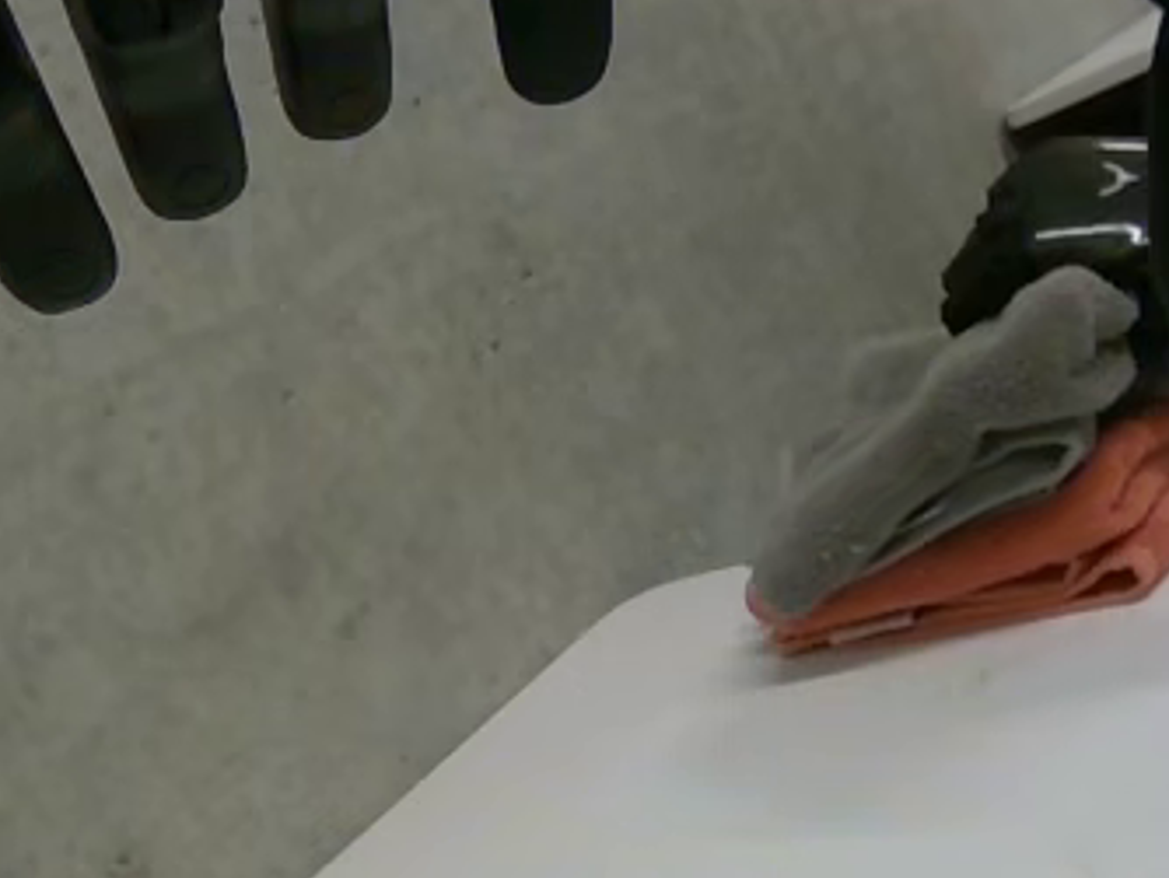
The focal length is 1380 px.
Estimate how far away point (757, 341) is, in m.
1.230
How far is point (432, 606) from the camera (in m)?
0.902
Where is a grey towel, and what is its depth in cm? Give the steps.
Location: (957, 428)
Edge pixels: (786, 504), (1124, 335)
Apparent span = sqrt((1124 - 786)^2 + (504 - 335)^2) = 378 px
Physical span: about 17.0 cm
Depth = focal length * physical span / apparent span = 1380 * 17.0 / 378 = 62.1 cm
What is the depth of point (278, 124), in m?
0.878
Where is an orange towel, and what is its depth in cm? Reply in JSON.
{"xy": [1097, 547], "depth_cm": 60.0}
